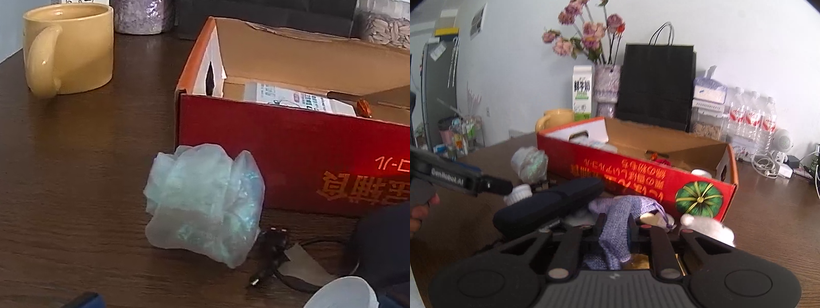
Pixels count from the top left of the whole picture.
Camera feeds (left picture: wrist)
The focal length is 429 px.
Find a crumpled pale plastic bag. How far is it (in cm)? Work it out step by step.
Position in the image: (205, 204)
Edges: (147, 183), (260, 216)
Size in pixels = sqrt((260 - 147)**2 + (216 - 183)**2) = 118 px
Physical size ~ 5.7 cm
Distance = focal length * physical size / size in pixels = 429 * 5.7 / 118 = 20.7 cm
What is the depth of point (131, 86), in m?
0.416
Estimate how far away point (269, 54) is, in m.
0.427
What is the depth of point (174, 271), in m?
0.214
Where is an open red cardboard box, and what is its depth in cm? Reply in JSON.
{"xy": [360, 152], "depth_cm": 23.8}
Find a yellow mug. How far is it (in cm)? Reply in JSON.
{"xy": [68, 49], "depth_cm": 35.6}
